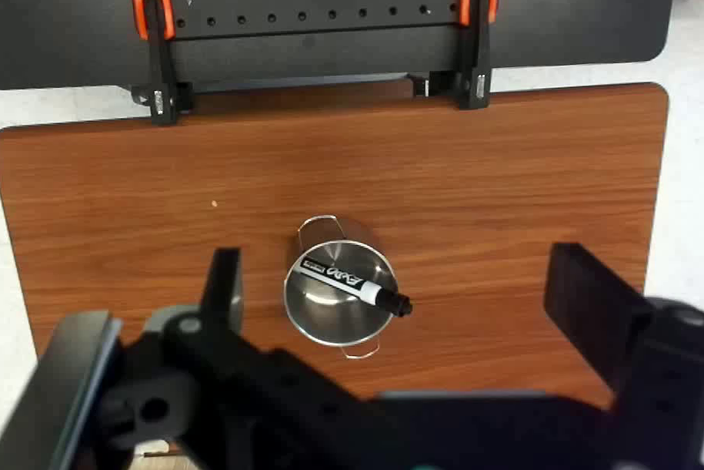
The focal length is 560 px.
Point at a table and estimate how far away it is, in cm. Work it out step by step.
Position in the image: (538, 153)
Edges: (19, 274), (649, 241)
Size in the image = √((649 - 19)² + (274 - 241)²) = 631 px
Actual size ≈ 59.9 cm
Distance from the camera = focal length × actual size / size in the image = 560 × 59.9 / 631 = 53.2 cm
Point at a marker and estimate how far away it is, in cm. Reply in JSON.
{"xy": [355, 286], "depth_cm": 48.6}
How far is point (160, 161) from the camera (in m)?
0.509
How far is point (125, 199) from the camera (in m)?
0.519
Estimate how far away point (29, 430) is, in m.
0.084
